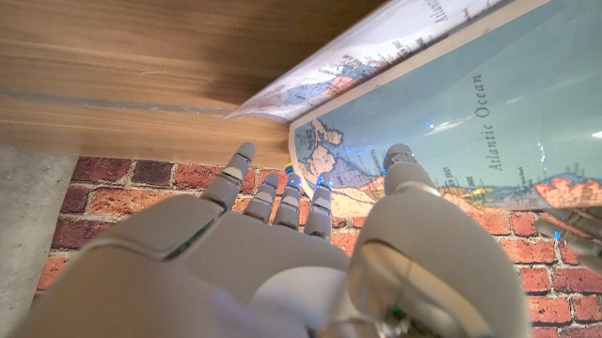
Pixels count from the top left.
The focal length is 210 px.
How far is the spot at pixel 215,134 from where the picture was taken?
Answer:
Its depth is about 0.351 meters.
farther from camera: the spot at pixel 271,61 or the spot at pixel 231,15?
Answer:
I think the spot at pixel 271,61.
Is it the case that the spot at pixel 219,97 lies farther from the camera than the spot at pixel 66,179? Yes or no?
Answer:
No
